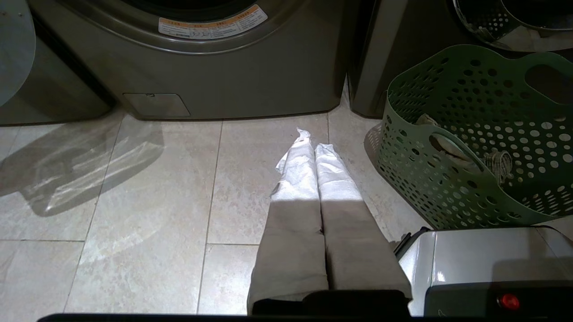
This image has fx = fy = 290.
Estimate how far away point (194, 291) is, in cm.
72.0
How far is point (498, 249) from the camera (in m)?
0.500
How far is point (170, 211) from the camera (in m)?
0.805
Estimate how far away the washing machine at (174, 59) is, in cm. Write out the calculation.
Real span ≈ 63.0 cm
Opposite edges: (81, 59), (348, 59)
Apparent span = 348 - 81 = 267 px
Depth = focal length × real span / apparent span = 290 × 63.0 / 267 = 68.4 cm
